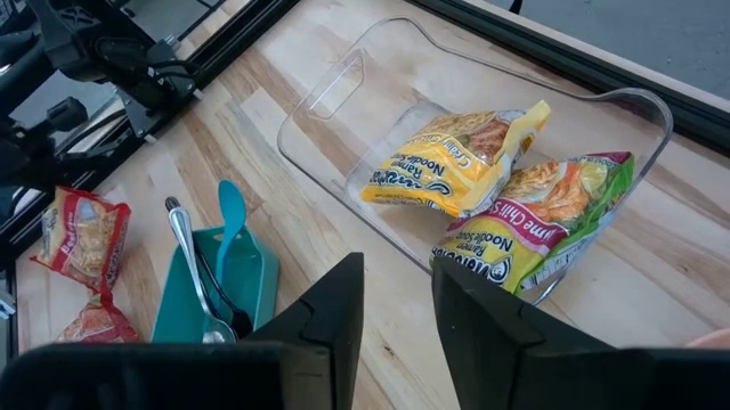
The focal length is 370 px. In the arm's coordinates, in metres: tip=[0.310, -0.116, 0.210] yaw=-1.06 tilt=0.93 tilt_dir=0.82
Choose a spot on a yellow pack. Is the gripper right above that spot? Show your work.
Yellow pack: pixel (457, 171)
Where the gripper would land: (486, 356)
Offset right in the image ≈ 0.007 m (measured parallel to the ground, though from here the point appears left of the landing spot)
Offset up in the image ≈ 0.120 m
Image right, in the arm's axes = (cos(yaw), sin(yaw)) = (cos(-1.06), sin(-1.06)) = (0.489, -0.872)
Image up, in the arm's axes = (-sin(yaw), cos(yaw)) = (0.872, 0.489)
Move = offset right × image right + offset up × image up = 0.007 × (0.489, -0.872) + 0.120 × (0.872, 0.489) = (0.108, 0.053) m
Goal = tip + move = (0.310, -0.116) + (0.108, 0.053) = (0.418, -0.063) m
Length of the move = √(0.108² + 0.053²) = 0.120 m
Lined up (within 0.02 m)? 0.120 ≥ 0.02, so no
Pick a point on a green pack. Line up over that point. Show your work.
Green pack: pixel (536, 222)
Where the gripper would land: (486, 356)
Offset right in the image ≈ 0.051 m
Offset up in the image ≈ 0.066 m
Image right, in the arm's axes = (cos(yaw), sin(yaw)) = (cos(-1.06), sin(-1.06)) = (0.489, -0.872)
Image up, in the arm's axes = (-sin(yaw), cos(yaw)) = (0.872, 0.489)
Move = offset right × image right + offset up × image up = 0.051 × (0.489, -0.872) + 0.066 × (0.872, 0.489) = (0.082, -0.012) m
Goal = tip + move = (0.310, -0.116) + (0.082, -0.012) = (0.392, -0.128) m
Length of the move = √(0.082² + (-0.012)²) = 0.083 m
Lined up to begin with (within 0.02 m)? 0.083 ≥ 0.02, so no
